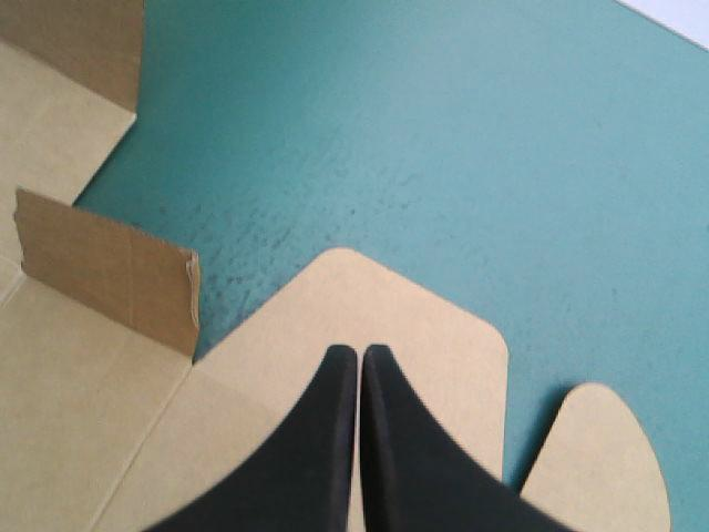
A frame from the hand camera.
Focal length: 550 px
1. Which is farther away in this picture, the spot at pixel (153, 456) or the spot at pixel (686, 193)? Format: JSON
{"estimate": "spot at pixel (686, 193)"}
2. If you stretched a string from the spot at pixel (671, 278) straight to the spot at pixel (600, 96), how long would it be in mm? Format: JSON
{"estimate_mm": 132}
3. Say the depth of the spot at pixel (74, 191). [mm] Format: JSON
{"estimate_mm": 297}
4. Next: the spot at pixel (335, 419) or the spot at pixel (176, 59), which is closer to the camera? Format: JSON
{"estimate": "spot at pixel (335, 419)"}
